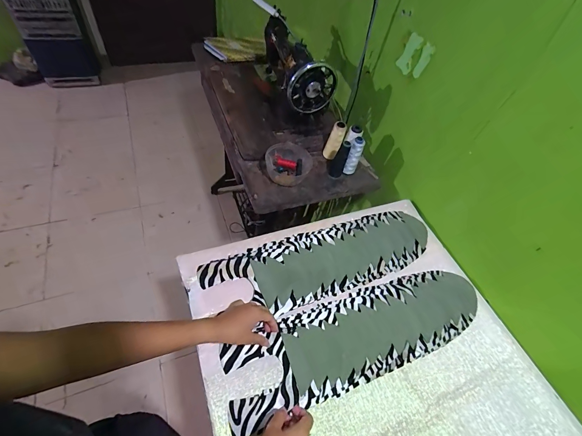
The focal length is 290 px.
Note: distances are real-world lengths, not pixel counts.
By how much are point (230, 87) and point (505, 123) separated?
773 millimetres

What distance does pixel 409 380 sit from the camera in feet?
1.724

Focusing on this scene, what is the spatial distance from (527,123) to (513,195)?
14.0cm

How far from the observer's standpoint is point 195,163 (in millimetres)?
1791

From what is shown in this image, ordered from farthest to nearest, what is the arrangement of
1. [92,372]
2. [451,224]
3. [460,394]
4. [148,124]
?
[148,124] → [451,224] → [460,394] → [92,372]

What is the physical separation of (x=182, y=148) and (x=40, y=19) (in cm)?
85.3

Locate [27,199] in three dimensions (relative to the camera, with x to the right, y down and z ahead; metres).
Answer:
(-1.237, -0.085, 1.346)

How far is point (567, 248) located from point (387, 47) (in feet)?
2.104

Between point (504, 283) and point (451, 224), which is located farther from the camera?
point (451, 224)

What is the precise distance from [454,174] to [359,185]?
23.3 centimetres

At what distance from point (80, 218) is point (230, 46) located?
41.08 inches

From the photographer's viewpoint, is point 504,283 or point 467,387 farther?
point 504,283

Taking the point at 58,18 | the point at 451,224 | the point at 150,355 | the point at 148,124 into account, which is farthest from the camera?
the point at 148,124

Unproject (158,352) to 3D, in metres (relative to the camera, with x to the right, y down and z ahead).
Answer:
(-0.183, 0.187, 0.399)

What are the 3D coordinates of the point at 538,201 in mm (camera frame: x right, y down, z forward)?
(483, -33, 562)

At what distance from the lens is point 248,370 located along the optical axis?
0.501 m

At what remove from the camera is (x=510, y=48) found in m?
0.535

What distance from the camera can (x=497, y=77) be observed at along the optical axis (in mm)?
560

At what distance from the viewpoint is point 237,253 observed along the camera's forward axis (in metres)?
0.617

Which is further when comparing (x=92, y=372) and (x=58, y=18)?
(x=58, y=18)

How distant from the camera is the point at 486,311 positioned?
2.046 feet

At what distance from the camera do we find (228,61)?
1.052 metres

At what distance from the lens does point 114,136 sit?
1.701 metres
